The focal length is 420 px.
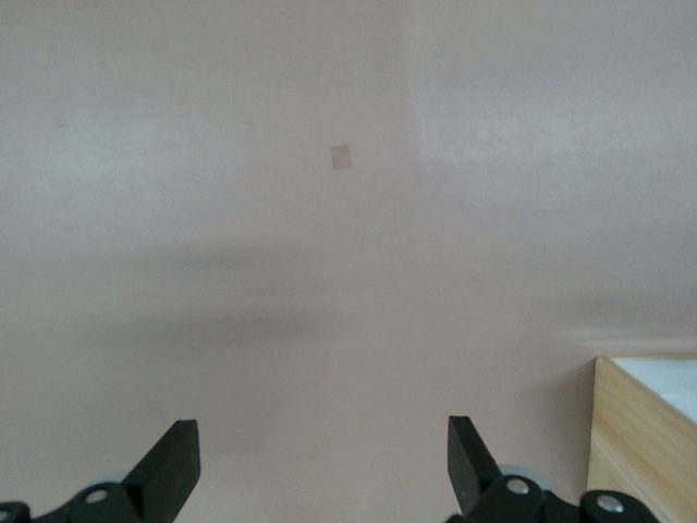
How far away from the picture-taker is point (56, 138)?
0.544 metres

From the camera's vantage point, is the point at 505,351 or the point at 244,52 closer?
the point at 244,52

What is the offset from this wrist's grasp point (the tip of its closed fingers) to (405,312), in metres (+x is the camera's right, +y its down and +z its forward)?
(0.083, 0.000, 0.407)

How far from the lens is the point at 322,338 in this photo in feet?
1.908

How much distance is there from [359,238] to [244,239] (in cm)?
15.3

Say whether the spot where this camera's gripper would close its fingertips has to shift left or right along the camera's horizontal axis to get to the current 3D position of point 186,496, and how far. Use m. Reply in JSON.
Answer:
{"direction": "left", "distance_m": 0.045}

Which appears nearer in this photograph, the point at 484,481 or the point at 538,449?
the point at 484,481

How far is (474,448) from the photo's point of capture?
12.5 centimetres

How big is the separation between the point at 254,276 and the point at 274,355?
11.6 cm

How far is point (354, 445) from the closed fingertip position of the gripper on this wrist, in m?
0.490

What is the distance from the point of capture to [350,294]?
569 mm

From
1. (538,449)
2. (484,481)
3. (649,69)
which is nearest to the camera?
(484,481)

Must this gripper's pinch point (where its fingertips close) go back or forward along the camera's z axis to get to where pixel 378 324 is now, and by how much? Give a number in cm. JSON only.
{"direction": "forward", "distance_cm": 41.1}

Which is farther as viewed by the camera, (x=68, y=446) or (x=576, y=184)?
(x=68, y=446)

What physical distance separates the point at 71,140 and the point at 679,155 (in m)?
0.771

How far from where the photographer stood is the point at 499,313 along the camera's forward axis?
56.8cm

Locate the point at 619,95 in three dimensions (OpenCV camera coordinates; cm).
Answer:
(32.4, -20.7, 50.7)

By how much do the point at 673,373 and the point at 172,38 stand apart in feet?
2.424

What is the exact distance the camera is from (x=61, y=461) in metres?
0.637

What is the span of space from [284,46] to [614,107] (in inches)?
16.13

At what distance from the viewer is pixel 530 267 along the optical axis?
0.554 m

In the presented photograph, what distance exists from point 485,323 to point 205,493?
0.490m

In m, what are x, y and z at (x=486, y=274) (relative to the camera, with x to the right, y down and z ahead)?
(0.178, 0.010, 0.558)

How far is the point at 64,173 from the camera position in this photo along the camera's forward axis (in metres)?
0.553

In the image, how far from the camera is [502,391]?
1.932 feet

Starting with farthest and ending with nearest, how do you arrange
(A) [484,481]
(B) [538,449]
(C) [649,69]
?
1. (B) [538,449]
2. (C) [649,69]
3. (A) [484,481]

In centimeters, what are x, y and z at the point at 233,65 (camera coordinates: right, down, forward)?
(-14.6, -24.8, 51.9)
